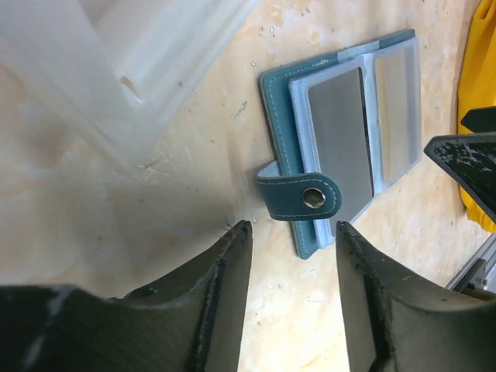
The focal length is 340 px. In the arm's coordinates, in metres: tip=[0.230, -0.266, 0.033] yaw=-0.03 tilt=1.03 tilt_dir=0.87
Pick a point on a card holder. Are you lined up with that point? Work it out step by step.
Card holder: at (311, 176)
Spot straight below the gripper: (286, 227)
Error right in the picture: about -0.003 m
Error up in the picture: about 0.025 m
Picture right, in the arm's axes = (cos(yaw), sin(yaw)) = (cos(-0.03), sin(-0.03)) = (1.000, -0.030)
Picture up, in the arm's axes = (-sin(yaw), cos(yaw)) = (0.030, 1.000)
Move = error right * picture right + error up * picture up = -0.003 * (1.000, -0.030) + 0.025 * (0.030, 1.000) = (-0.002, 0.025) m
Goal = tip + move = (0.230, -0.266) + (-0.002, 0.025) = (0.228, -0.241) m
Length of the move = sqrt((-0.002)^2 + 0.025^2) = 0.025 m
Lined up (within 0.02 m)? 0.025 >= 0.02, so no
